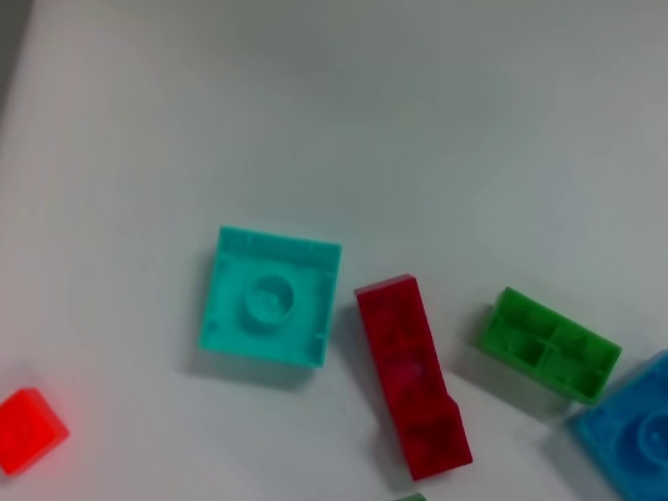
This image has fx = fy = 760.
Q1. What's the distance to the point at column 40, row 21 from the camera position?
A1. The depth is 212 mm.

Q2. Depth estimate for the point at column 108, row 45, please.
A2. Estimated at 211 mm.

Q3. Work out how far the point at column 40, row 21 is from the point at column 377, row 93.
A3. 94 mm

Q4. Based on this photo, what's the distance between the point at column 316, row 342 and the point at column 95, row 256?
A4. ~63 mm

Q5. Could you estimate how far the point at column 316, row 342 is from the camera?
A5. Looks like 190 mm.

